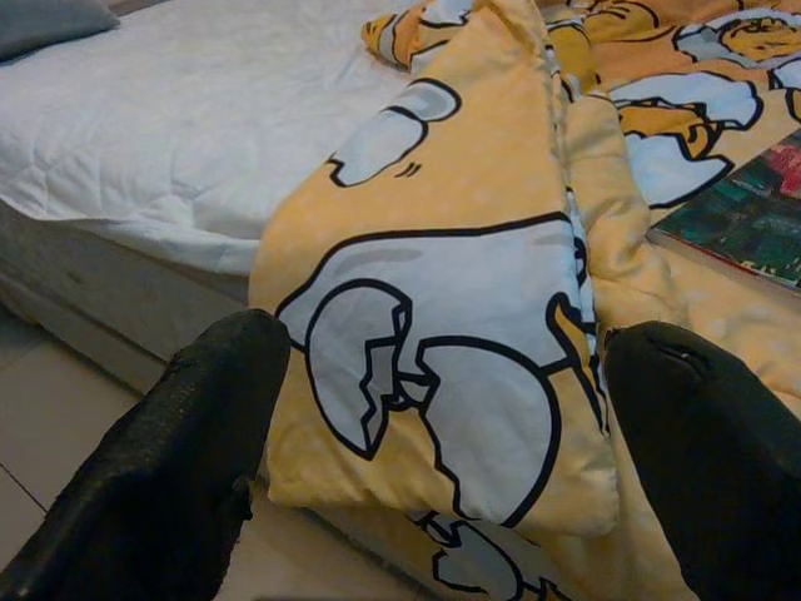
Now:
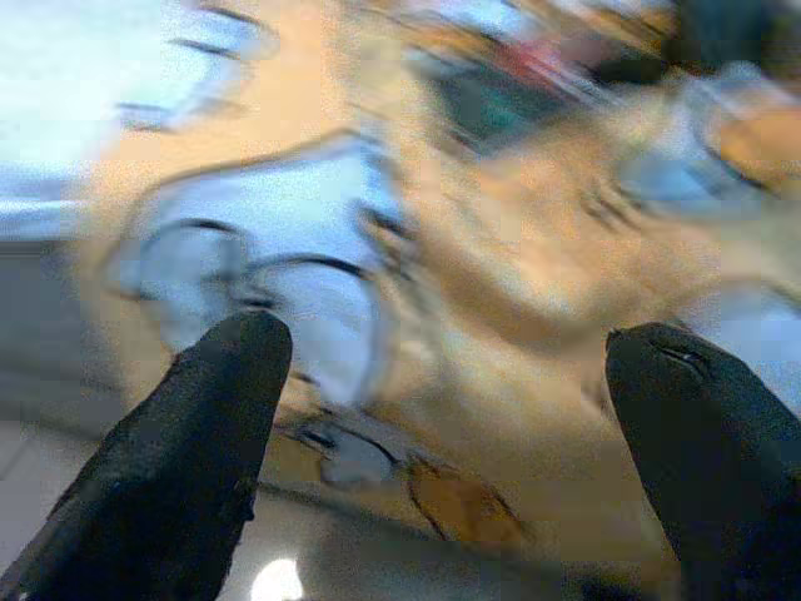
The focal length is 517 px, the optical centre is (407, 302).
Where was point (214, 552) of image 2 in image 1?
on the gripper
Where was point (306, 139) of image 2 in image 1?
[500, 215]
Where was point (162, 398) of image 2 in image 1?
on the gripper
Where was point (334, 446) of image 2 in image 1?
[459, 545]
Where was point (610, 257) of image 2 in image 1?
out of view
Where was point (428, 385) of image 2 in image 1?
[600, 523]
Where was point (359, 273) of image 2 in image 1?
[537, 371]
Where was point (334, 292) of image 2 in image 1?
[504, 386]
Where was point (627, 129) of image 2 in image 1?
out of view
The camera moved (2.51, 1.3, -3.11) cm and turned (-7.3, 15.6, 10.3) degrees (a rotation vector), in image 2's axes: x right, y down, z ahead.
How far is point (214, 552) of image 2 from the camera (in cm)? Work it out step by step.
Match in image 1: it moves with the camera, so can't triangulate
Depth ≈ 7.0 cm
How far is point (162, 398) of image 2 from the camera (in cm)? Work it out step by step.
Match in image 1: it moves with the camera, so can't triangulate
Depth ≈ 6.8 cm
